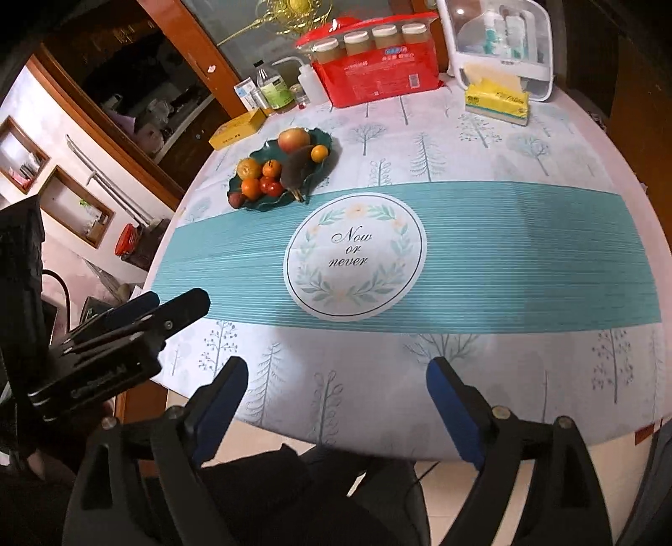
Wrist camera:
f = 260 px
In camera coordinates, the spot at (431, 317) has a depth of 28 cm.
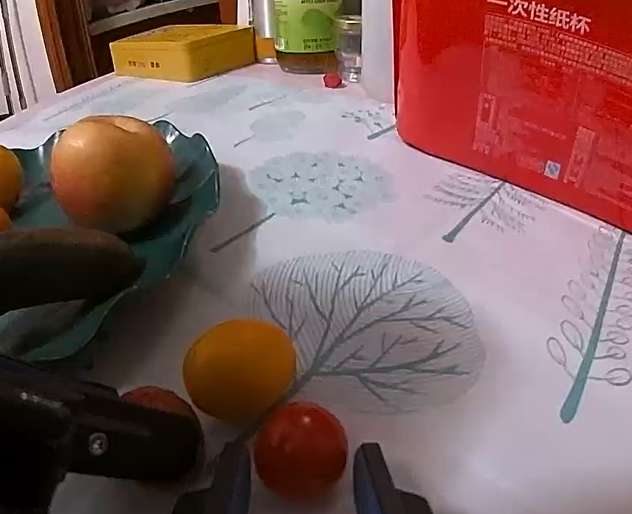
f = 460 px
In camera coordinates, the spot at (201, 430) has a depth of 13 cm.
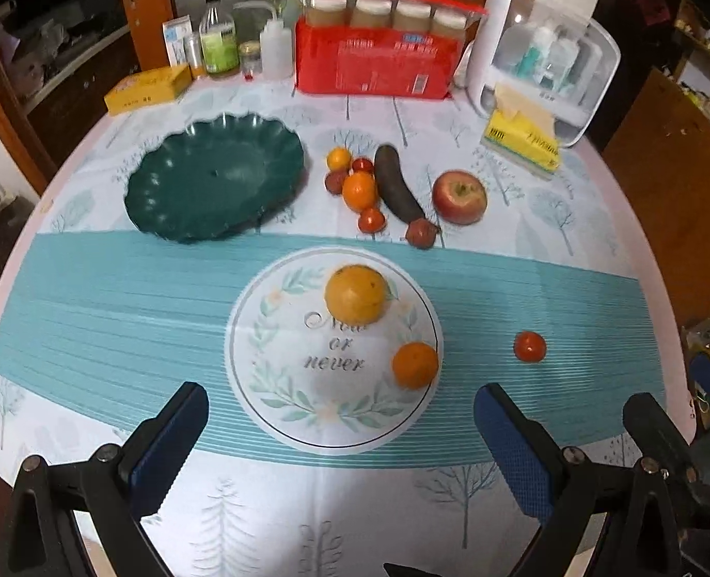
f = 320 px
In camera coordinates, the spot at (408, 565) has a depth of 20 cm.
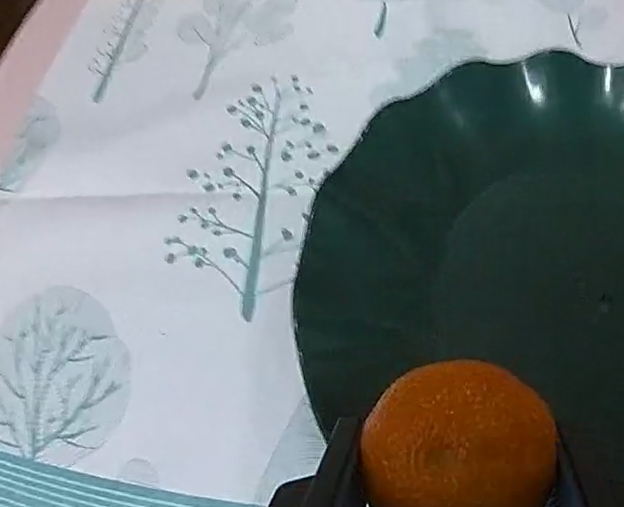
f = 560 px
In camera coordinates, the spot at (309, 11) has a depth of 31 cm.
